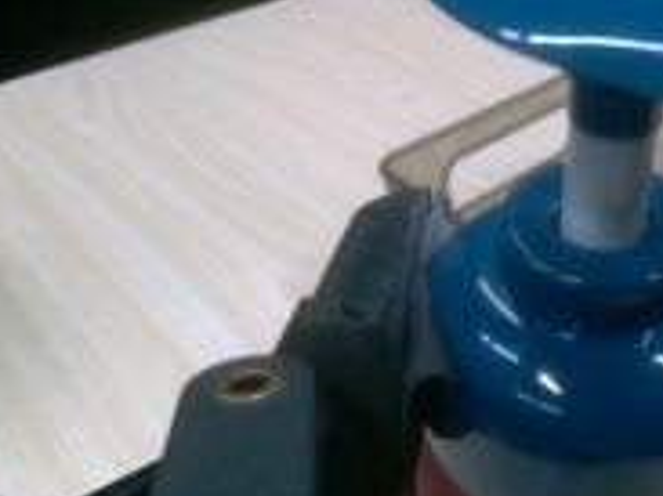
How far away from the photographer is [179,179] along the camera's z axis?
444 millimetres

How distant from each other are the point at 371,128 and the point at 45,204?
0.17m

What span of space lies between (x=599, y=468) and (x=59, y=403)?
0.994ft

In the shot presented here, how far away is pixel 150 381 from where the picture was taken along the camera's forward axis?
1.113 feet

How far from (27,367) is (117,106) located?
0.21 m

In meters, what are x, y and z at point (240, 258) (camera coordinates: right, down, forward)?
(-0.040, 0.005, 0.389)

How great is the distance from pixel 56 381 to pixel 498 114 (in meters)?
0.21

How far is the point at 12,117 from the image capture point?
1.673 ft

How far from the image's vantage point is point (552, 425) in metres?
0.06

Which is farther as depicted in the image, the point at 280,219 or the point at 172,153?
the point at 172,153

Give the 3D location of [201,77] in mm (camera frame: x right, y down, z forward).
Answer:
(-81, -110, 530)

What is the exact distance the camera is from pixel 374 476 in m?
0.07

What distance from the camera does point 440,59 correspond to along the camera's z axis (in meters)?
0.53

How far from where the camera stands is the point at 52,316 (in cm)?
37.4

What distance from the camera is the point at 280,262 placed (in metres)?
0.38

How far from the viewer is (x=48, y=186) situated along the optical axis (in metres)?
0.45

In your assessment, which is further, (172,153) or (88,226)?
(172,153)

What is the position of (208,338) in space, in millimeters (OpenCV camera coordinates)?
(-49, 38, 353)

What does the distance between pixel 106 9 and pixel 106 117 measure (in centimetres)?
67.7

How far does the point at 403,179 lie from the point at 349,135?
15.6 cm
